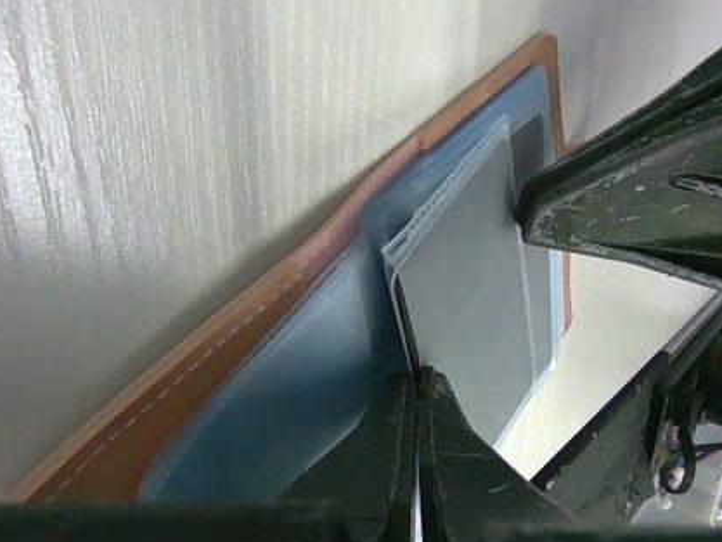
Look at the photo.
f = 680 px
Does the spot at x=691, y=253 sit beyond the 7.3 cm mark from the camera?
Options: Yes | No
Yes
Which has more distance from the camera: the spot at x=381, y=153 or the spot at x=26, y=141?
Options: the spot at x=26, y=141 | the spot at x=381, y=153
the spot at x=381, y=153
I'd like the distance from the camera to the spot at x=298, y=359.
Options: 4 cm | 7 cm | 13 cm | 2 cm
13 cm
